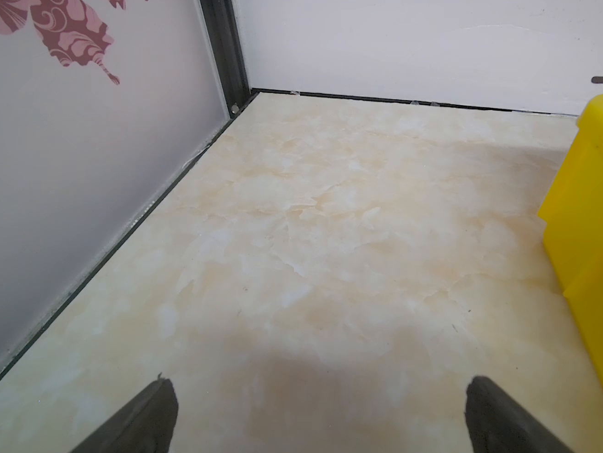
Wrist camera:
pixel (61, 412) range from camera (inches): 7.1
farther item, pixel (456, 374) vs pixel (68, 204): pixel (68, 204)
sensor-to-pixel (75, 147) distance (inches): 11.3
